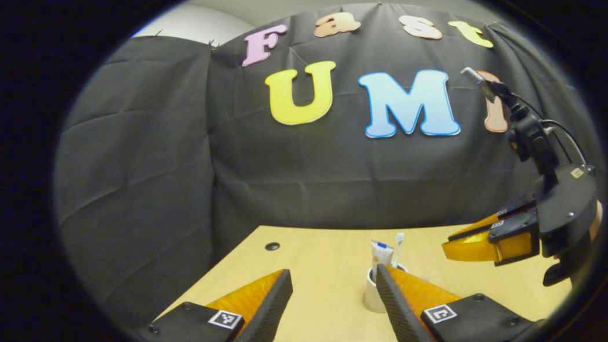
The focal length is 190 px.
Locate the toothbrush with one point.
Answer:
(399, 240)

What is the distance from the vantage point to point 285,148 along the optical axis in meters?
0.85

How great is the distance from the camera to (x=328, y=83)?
2.522 ft

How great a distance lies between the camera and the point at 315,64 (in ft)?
2.59

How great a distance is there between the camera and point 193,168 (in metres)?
0.84

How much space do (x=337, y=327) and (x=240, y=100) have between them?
1.13 meters

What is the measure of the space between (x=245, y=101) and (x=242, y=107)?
0.04 meters

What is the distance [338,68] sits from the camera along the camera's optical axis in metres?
0.77

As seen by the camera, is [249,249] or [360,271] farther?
[249,249]

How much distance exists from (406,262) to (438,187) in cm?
42.2

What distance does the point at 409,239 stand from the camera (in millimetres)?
497

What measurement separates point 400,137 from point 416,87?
29.5 cm

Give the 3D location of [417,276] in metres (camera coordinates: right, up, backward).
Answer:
(0.278, -0.298, -0.321)

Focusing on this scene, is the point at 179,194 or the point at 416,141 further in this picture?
the point at 179,194

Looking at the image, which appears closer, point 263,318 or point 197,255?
point 263,318

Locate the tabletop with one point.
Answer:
(317, 337)

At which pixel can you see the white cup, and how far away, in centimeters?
[372,294], 26.1 centimeters

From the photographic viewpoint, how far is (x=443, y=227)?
0.51 m

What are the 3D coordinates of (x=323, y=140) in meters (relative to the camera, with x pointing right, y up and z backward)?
(0.082, 0.152, -0.799)

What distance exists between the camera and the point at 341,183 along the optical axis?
78.0cm
